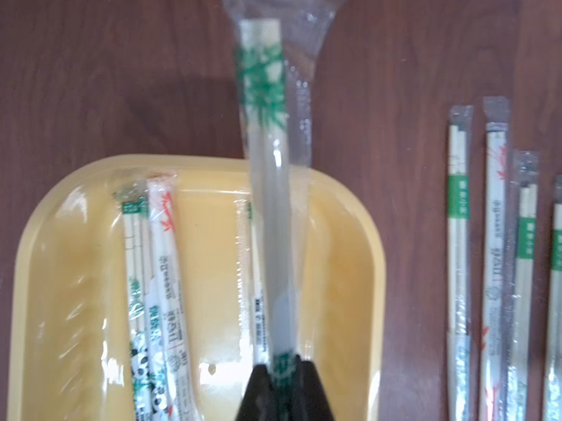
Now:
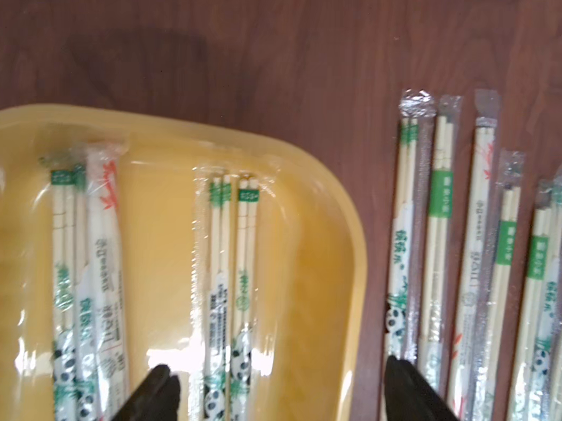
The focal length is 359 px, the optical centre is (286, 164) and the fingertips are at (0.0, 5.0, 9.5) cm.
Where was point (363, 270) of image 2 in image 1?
[379, 270]
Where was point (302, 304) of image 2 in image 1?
[335, 304]
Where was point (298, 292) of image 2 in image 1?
[331, 293]
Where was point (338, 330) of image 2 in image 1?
[365, 328]
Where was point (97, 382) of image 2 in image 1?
[166, 375]
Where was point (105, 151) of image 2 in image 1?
[163, 184]
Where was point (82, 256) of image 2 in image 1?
[149, 271]
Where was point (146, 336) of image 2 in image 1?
[204, 335]
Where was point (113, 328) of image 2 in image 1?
[176, 330]
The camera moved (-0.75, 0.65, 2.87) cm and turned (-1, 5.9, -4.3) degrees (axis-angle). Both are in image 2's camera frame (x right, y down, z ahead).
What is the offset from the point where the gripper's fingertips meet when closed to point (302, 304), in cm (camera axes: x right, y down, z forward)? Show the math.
In image 1: (335, 304)
Lens distortion: small, but non-square pixels can throw off triangulation
Depth ≈ 19.0 cm
Right of the camera ≈ 0.8 cm
Down from the camera ≈ 7.0 cm
Offset = (right, down, depth) − fingertips = (0.8, 7.0, 19.0) − (0.0, 5.0, 9.5) = (0.8, 2.0, 9.5) cm
Between the fingers? no
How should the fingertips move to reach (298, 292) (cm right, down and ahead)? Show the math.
In image 1: (331, 293)
Lens distortion: small, but non-square pixels can throw off triangulation
Depth ≈ 19.5 cm
Right of the camera ≈ 0.7 cm
Down from the camera ≈ 6.5 cm
Offset = (right, down, depth) − fingertips = (0.7, 6.5, 19.5) − (0.0, 5.0, 9.5) = (0.7, 1.5, 10.0) cm
Between the fingers? no
